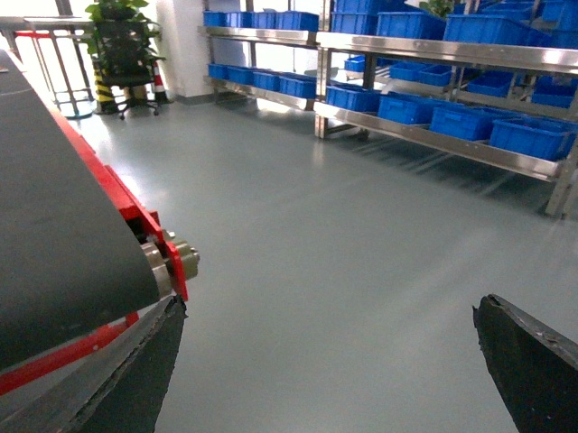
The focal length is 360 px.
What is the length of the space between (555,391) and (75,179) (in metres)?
0.784

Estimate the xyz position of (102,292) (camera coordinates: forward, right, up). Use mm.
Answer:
(453, -240, -86)

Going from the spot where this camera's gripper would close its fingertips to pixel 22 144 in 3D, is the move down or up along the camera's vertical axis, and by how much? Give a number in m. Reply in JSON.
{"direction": "up", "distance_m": 0.213}

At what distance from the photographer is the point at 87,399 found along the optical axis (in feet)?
0.209

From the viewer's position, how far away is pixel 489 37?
6.600 ft

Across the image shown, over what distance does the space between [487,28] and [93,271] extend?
7.699ft

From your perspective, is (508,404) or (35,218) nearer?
(508,404)

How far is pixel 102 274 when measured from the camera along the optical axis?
0.462 metres

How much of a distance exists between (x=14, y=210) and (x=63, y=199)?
0.226 feet

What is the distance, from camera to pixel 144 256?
0.494 metres

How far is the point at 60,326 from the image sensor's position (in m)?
0.428

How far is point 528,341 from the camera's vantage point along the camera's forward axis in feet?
0.269

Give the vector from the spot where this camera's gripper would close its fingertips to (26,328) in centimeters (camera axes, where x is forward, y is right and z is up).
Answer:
(30.7, -31.0, -9.5)

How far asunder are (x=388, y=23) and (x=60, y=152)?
2265 millimetres

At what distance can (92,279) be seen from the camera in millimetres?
455

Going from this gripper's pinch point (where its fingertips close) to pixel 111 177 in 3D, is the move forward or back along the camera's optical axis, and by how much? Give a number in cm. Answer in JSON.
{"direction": "forward", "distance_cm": 60.7}

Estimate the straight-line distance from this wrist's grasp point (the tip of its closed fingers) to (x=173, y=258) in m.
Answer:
0.429

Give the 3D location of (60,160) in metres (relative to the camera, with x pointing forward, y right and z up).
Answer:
(0.780, -0.504, 0.139)

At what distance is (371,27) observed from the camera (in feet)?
8.344

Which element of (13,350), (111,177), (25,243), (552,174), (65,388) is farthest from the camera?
(552,174)

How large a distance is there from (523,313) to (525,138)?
7.683 feet

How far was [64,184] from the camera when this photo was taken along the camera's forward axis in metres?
0.674

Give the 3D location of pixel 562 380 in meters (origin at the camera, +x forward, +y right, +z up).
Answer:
(0.073, 0.054, -0.031)

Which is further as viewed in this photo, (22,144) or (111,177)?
(22,144)

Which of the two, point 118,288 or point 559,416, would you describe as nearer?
point 559,416

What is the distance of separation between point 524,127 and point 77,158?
2175mm

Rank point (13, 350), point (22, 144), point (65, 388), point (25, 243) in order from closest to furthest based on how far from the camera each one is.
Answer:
point (65, 388), point (13, 350), point (25, 243), point (22, 144)
